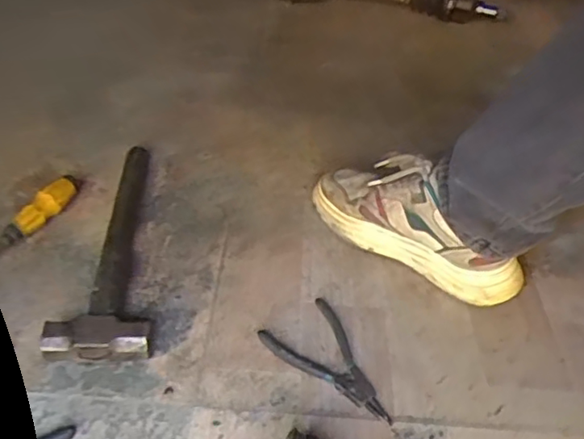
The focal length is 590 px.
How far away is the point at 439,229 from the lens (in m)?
0.694

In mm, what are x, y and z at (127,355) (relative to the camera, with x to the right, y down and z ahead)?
(-173, 143, 617)

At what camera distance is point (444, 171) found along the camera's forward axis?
683mm

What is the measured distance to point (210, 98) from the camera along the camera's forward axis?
1.127m

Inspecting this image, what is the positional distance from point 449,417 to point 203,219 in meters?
0.425

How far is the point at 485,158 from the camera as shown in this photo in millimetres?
584

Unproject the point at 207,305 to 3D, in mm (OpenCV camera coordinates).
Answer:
(-102, 104, 708)

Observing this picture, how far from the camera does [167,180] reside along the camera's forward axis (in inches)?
35.56

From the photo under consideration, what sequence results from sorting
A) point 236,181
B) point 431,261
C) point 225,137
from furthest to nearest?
1. point 225,137
2. point 236,181
3. point 431,261

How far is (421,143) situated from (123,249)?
61.7 cm

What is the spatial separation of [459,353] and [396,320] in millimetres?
80

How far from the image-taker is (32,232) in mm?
794

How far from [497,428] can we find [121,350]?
0.394 m

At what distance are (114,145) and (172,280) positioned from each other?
1.161 ft

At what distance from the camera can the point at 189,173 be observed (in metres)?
0.917

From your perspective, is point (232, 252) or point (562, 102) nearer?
point (562, 102)

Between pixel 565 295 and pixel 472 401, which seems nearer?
pixel 472 401

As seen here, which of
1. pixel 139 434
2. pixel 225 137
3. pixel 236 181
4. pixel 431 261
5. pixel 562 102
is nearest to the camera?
pixel 562 102

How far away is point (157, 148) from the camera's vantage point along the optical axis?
961 millimetres

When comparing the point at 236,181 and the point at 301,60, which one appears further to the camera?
the point at 301,60

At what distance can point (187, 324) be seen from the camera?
683 millimetres

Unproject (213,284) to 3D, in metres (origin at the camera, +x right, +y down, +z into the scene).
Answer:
(-0.098, 0.081, 0.735)

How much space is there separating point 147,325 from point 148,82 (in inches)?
26.35
